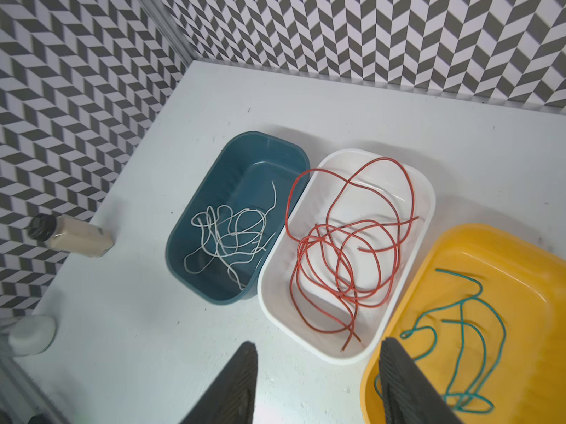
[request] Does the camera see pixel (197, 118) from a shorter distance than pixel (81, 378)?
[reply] No.
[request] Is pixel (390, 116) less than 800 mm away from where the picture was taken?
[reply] Yes.
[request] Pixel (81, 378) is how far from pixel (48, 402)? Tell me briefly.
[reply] It's about 67 mm.
